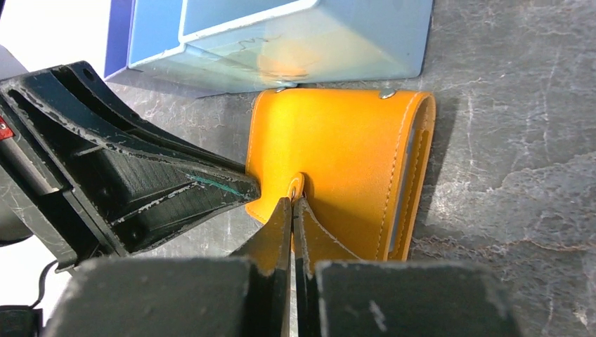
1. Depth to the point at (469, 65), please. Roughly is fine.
11 centimeters.
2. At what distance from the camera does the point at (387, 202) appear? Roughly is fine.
11 centimeters.
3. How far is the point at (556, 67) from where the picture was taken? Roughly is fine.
10 centimeters.
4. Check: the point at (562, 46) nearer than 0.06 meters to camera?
No.
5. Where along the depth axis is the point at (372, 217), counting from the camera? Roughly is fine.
12 centimeters.
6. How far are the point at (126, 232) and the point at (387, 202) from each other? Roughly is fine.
14 centimeters.
